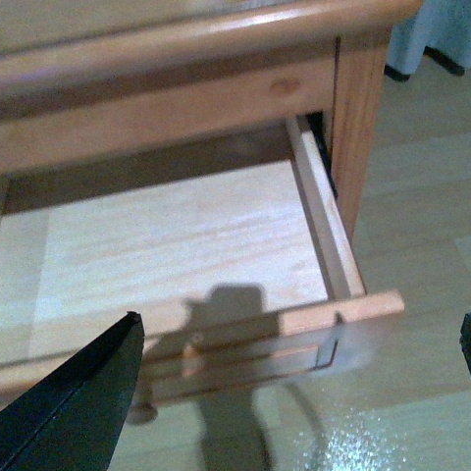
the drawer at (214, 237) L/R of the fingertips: left
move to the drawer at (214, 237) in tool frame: left by 2.5 inches, down by 5.0 inches and forward by 10.5 inches
